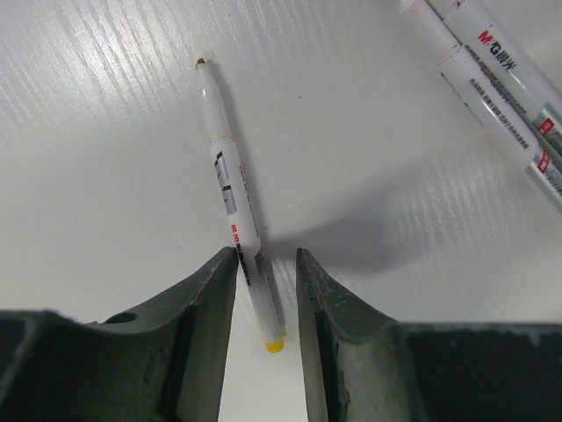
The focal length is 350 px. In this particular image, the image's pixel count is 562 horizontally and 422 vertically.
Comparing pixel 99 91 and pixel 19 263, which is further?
pixel 19 263

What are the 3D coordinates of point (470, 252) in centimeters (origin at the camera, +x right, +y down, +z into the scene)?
(7.7, 1.6, 13.9)

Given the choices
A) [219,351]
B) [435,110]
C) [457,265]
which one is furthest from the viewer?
[457,265]

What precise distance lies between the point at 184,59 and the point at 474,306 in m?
0.155

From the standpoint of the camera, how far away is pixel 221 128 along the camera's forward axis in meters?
0.134

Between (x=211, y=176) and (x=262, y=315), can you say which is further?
(x=262, y=315)

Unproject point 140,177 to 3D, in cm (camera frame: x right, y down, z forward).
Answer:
(-5.9, -1.5, 14.6)

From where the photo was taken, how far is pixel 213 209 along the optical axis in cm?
14.7

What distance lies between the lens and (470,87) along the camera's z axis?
11.1cm

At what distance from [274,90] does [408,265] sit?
0.294ft

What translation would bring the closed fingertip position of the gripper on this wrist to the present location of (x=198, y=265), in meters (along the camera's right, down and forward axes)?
(-0.039, 0.005, 0.010)

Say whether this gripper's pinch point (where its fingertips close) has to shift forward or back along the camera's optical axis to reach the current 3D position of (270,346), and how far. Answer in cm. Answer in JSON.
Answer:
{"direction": "forward", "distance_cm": 2.0}

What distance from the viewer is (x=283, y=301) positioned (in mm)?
160

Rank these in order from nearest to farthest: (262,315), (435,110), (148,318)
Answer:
(148,318)
(435,110)
(262,315)

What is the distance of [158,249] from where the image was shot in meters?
0.159

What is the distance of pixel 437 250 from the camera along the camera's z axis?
140mm

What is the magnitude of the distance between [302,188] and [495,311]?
0.327 ft

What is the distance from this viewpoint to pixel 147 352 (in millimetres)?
47

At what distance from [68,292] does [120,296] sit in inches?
1.18

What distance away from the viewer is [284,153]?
5.27 inches

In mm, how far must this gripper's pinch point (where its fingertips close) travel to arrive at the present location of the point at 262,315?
34

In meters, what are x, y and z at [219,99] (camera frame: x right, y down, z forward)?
(-0.023, -0.043, 0.130)

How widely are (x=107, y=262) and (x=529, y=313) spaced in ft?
0.632

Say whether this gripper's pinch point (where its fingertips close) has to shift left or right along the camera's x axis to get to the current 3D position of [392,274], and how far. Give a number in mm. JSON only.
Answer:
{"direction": "right", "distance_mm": 47}

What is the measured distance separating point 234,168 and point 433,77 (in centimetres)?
7.9

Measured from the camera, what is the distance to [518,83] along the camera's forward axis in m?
0.108
